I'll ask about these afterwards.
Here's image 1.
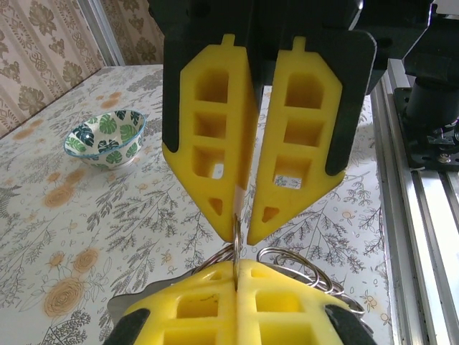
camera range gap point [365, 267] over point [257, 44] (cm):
16
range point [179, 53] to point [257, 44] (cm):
3
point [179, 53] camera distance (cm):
9
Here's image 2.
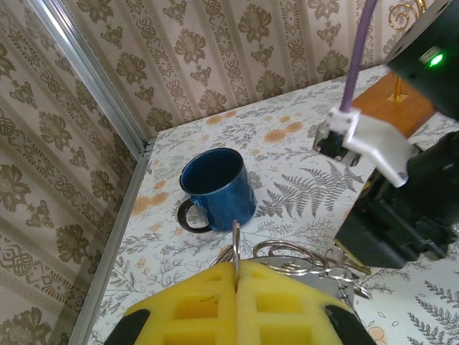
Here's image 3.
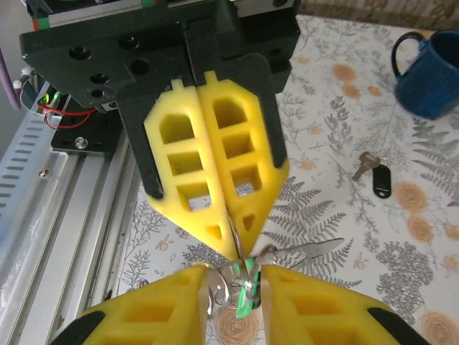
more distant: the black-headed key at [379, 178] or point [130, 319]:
black-headed key at [379, 178]
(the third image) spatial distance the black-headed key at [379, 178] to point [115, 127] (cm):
33
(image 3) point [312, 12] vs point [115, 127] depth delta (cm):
25
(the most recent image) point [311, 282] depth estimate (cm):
8
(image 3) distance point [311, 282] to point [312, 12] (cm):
64
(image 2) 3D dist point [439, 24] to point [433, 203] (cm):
12
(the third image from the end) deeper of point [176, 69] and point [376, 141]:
point [376, 141]
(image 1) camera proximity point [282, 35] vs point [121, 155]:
point [282, 35]
